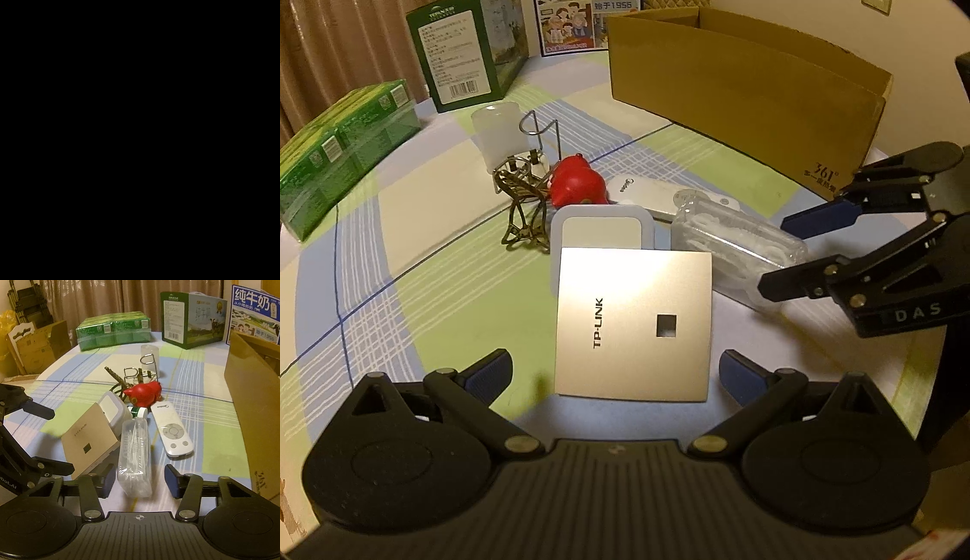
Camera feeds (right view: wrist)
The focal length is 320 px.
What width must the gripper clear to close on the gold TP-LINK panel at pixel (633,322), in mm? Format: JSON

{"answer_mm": 88}

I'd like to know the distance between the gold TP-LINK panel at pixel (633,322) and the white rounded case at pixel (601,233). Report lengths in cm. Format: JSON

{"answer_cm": 5.8}

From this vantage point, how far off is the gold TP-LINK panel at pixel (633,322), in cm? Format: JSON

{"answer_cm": 18.0}

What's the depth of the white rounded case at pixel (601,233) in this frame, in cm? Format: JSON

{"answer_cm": 19.6}

